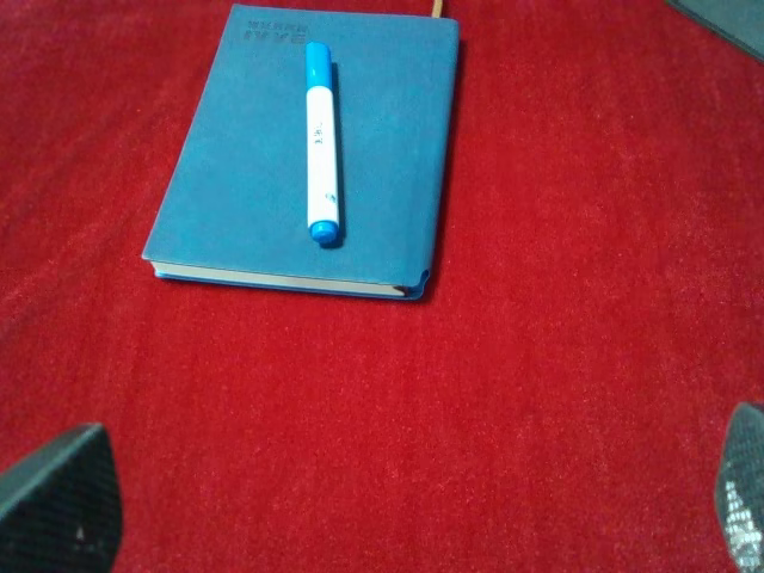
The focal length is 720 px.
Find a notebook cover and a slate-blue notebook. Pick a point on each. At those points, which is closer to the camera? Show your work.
Notebook cover: at (735, 20), depth ~ 48.1 cm
Slate-blue notebook: at (229, 226), depth ~ 39.1 cm
Compare the depths: 39.1 < 48.1
Closer to the camera: slate-blue notebook
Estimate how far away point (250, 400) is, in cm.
35.6
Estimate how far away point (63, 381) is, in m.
0.364
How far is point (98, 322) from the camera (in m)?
0.381
